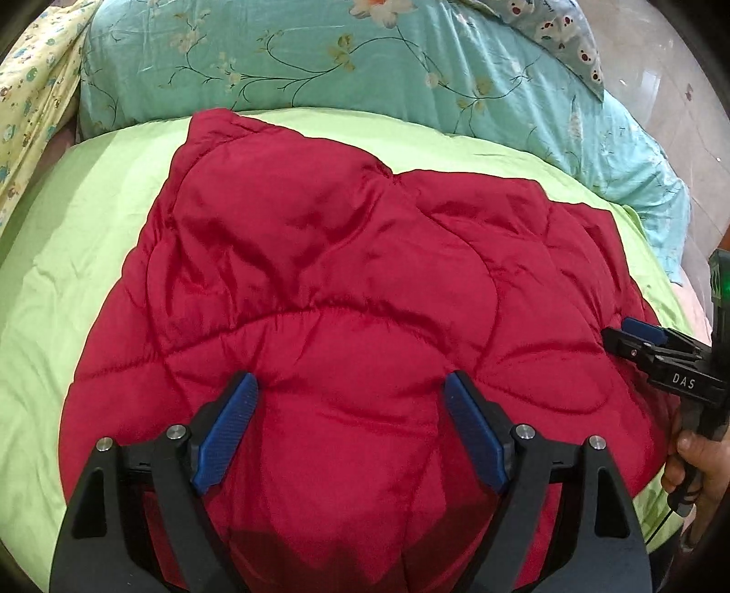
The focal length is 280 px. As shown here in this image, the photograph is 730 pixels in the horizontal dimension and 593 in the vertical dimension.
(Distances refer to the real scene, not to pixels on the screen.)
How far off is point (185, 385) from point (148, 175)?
325mm

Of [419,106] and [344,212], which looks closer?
[344,212]

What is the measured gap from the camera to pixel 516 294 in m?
0.135

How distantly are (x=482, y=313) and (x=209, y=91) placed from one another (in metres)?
0.509

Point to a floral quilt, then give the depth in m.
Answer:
[319, 59], 0.319 m

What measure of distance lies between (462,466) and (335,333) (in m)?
0.076

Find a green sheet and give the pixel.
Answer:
(68, 273)

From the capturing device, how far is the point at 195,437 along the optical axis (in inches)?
2.52

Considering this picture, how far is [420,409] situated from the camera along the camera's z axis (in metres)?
0.105

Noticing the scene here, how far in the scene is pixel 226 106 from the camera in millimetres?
361

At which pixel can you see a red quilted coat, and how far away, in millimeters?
[346,283], 126 millimeters

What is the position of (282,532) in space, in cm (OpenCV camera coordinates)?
(-2.6, 8.8, 7.7)

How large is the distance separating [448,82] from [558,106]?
0.983 feet

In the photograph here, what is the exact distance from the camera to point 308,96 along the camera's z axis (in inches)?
14.67

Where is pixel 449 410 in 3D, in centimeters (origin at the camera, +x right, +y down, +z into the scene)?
(3.8, 4.4, 10.0)

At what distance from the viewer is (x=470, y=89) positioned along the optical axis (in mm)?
370

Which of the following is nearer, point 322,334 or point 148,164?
point 322,334

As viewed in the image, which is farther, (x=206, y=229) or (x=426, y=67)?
(x=426, y=67)

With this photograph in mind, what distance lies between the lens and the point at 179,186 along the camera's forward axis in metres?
0.135

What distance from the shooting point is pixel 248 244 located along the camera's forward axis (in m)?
0.121
